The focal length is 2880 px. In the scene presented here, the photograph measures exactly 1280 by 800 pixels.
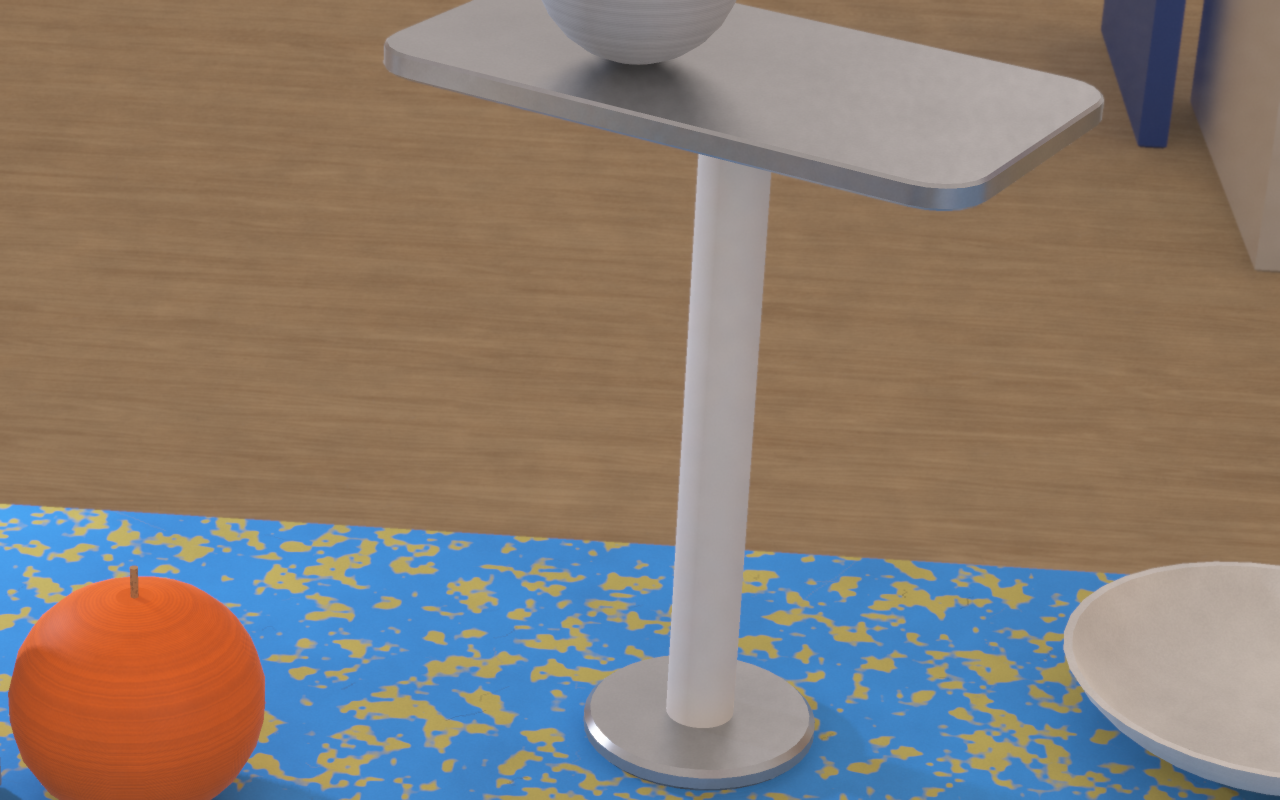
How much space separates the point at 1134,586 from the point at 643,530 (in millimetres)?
1623

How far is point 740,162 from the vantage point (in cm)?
81.7

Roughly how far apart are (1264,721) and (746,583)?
19.6cm

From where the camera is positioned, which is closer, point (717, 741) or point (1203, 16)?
point (717, 741)

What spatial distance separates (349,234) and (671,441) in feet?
2.012

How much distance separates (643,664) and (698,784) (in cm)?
7.0

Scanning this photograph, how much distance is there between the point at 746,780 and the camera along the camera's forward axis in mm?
938

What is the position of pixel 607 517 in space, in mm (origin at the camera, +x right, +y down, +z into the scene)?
(-30, 108, 2658)

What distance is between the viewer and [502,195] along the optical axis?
11.095 feet

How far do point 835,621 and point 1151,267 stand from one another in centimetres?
229.8

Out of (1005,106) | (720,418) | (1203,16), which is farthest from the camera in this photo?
(1203,16)

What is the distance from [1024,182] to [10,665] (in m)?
2.627

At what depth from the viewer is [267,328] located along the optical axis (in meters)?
3.007

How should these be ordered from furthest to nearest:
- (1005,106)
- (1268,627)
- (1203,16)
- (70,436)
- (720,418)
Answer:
(1203,16) → (70,436) → (1268,627) → (720,418) → (1005,106)

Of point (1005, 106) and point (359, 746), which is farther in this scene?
point (359, 746)

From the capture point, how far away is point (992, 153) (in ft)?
2.666

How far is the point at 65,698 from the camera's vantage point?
868mm

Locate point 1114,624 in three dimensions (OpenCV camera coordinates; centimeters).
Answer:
(16.7, 7.9, 101.3)

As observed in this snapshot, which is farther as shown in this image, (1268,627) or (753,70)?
(1268,627)

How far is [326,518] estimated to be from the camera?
8.630 ft

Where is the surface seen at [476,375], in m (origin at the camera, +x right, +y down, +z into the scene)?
(-0.166, -0.025, 2.925)

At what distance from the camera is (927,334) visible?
10.078 feet

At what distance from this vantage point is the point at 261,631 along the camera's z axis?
3.340 feet
